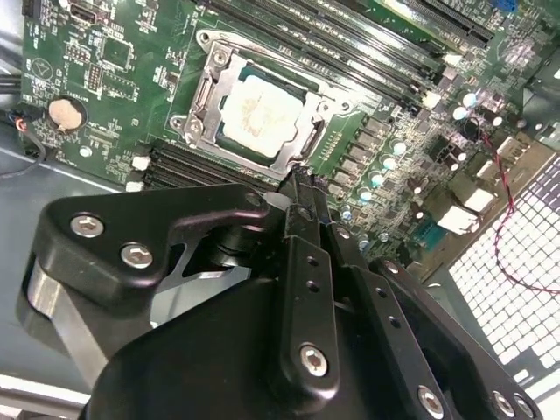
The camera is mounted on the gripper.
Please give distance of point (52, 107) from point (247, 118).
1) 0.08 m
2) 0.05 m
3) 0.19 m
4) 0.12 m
4)

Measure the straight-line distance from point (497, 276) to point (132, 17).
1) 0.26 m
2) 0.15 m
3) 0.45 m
1)

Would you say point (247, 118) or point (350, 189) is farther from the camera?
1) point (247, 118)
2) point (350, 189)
2)

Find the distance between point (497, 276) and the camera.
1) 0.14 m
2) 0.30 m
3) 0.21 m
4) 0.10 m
3)

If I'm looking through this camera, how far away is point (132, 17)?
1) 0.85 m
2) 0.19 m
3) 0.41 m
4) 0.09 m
2)

